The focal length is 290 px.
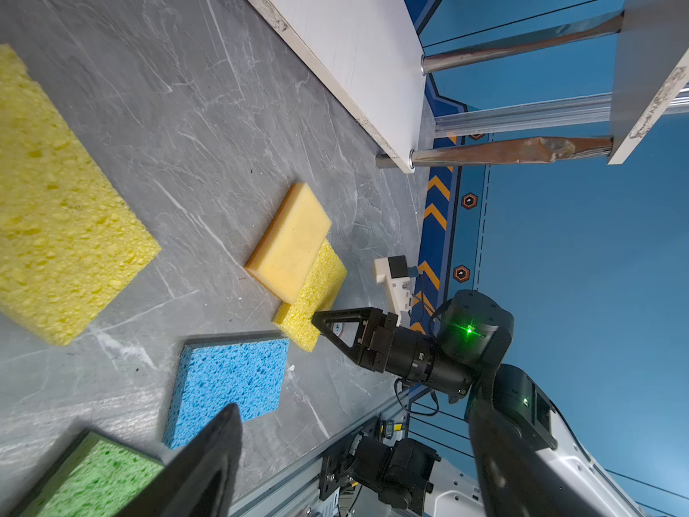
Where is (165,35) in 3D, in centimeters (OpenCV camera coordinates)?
(-13.3, -15.5, 22.0)

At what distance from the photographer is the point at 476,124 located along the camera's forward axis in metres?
0.80

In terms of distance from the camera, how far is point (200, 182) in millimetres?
252

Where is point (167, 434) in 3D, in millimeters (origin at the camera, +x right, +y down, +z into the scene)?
(-143, 134, 245)

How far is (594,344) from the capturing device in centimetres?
62.7

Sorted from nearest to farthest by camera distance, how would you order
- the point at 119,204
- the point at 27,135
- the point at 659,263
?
the point at 27,135 < the point at 119,204 < the point at 659,263

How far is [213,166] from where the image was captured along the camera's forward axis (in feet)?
0.85

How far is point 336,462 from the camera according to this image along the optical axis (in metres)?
0.48

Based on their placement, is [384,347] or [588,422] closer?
[384,347]

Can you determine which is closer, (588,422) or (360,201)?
(360,201)

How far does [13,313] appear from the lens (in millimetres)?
152

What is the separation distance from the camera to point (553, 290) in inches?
26.76

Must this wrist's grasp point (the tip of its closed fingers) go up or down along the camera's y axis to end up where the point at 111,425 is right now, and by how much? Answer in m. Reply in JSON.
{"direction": "down", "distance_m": 0.062}

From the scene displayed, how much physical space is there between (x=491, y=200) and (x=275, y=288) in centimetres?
69.4

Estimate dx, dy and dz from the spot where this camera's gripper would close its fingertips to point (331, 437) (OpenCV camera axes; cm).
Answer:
(-2.3, 22.2, 38.2)

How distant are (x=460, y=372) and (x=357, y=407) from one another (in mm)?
270

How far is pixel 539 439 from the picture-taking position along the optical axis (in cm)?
29.9

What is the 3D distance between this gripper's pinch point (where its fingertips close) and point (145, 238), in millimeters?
189

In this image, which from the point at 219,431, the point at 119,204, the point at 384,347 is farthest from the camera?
the point at 384,347

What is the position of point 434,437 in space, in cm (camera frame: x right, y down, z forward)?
(24.1, 44.2, 76.3)

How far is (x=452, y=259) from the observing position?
811mm

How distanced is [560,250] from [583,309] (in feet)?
0.45

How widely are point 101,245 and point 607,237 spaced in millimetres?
883

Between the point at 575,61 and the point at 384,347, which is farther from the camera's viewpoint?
the point at 575,61

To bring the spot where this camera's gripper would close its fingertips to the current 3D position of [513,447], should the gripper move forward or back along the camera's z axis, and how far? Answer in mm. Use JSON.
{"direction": "back", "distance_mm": 23}

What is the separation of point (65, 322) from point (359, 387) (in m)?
0.46

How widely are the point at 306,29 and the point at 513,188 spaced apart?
2.315 feet
